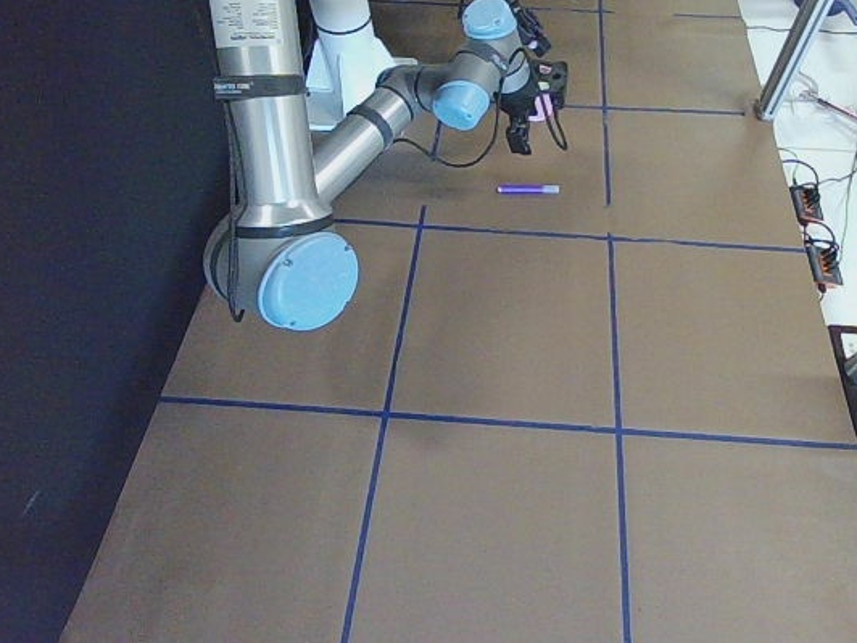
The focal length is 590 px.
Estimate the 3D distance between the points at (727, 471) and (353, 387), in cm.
64.5
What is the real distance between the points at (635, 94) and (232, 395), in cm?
112.9
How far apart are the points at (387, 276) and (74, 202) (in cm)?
52.2
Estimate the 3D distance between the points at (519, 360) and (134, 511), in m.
0.661
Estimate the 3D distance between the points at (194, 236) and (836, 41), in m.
1.849
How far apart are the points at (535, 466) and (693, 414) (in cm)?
28.8
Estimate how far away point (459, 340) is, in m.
1.103
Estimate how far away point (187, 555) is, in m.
0.900
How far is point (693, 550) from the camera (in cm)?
90.3
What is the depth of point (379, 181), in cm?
132.5
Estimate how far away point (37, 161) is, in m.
0.821
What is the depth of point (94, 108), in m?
0.923
